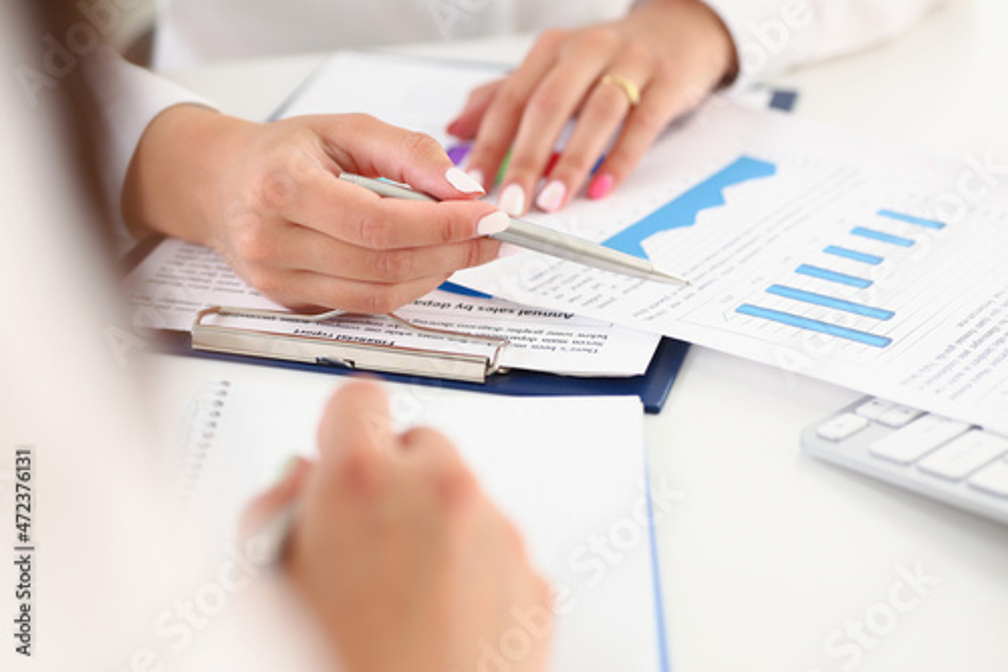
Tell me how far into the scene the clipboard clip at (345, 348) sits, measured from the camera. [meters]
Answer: 0.578
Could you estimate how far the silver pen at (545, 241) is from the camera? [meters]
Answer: 0.577
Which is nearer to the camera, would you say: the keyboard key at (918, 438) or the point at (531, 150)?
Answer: keyboard key at (918, 438)
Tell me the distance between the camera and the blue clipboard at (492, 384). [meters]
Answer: 0.564
